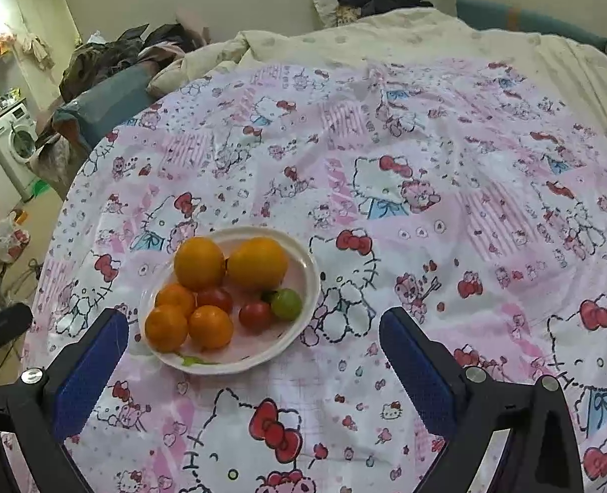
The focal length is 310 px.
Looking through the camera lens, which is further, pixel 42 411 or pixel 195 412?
pixel 195 412

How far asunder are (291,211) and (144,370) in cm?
26.3

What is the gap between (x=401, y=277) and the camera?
29.8 cm

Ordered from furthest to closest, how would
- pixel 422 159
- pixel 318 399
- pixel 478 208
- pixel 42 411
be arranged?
1. pixel 422 159
2. pixel 478 208
3. pixel 318 399
4. pixel 42 411

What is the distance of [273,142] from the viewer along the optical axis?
1.737ft

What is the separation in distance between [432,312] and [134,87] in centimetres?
84.7

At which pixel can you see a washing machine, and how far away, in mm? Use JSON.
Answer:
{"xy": [18, 138], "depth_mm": 1639}

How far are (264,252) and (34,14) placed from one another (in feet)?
11.850

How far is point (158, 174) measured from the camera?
1.665 ft

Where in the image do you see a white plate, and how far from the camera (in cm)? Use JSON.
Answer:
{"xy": [306, 263], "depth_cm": 32.5}

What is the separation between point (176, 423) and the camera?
0.226 m

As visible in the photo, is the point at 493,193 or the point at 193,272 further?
the point at 493,193

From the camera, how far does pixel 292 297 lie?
289 mm

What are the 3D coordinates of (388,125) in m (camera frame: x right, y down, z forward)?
(0.146, -0.194, 0.469)

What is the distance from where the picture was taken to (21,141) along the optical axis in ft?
5.506

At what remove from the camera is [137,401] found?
24.3 cm

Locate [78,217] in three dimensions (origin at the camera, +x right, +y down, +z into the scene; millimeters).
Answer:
(-402, -47, 444)

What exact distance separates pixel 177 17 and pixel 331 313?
1.558 m

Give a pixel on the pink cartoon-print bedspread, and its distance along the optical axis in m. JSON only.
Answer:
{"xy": [439, 216], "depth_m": 0.335}

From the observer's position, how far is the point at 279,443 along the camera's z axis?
0.209m
